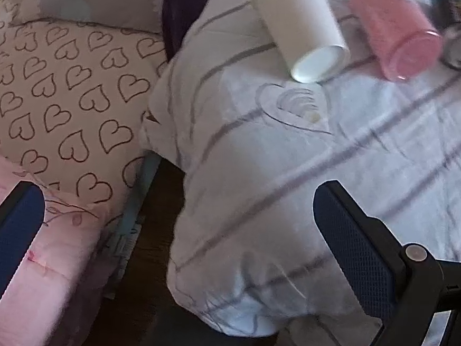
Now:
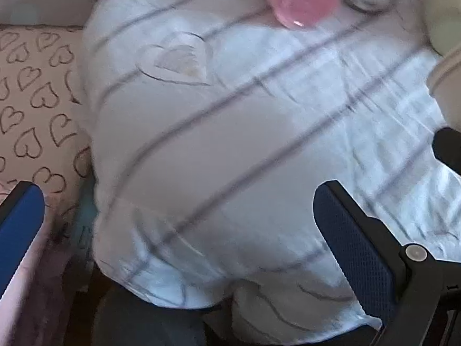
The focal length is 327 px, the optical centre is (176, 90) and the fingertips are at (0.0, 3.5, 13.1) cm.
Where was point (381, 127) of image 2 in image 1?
out of view
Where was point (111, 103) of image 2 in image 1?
[232, 141]
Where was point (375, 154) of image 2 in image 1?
out of view
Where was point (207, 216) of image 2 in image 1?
[326, 265]
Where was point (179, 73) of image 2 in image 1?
[302, 118]
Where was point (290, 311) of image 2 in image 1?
[356, 342]
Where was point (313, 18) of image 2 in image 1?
[415, 72]
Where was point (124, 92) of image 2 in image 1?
[247, 132]
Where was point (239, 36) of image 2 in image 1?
[353, 85]
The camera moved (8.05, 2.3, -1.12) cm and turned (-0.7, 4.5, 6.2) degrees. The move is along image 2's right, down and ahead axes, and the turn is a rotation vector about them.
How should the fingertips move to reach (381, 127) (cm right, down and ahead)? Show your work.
In image 1: out of view, so can't triangulate
Estimated depth ≈ 21.1 cm
Right of the camera ≈ 15.5 cm
Down from the camera ≈ 2.8 cm
Offset = (right, down, depth) - fingertips = (15.5, 2.8, 21.1) - (0.0, 3.5, 13.1) = (15.5, -0.7, 8.0) cm
Between the fingers? no
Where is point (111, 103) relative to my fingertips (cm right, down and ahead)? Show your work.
In image 1: (232, 141)
Lens distortion: small
Corrected for the turn = (232, 141) rotated by (0.7, -4.5, -6.2) degrees = (211, 132)
Shift in x = 211 - 111 = 100 px
Pixels from centre = 211 - 176 = 35 px
Depth = (focal length * move right - pixels from centre * move ahead) / shift = (327 * 8.05 - 35 * (-1.12)) / 100 = (2632.35 - (-39.2)) / 100 = 2671.55 / 100 = 26.7 cm
Right of the camera = (x - centre x) * depth / focal length = (111 - 176) * 26.7 / 327 = -5.3 cm
Down from the camera = (y - centre y) * depth / focal length = (103 - 90) * 26.7 / 327 = 1.1 cm
Offset = (right, down, depth) - fingertips = (-5.3, 1.1, 26.7) - (0.0, 3.5, 13.1) = (-5.3, -2.4, 13.6) cm
Between the fingers? no
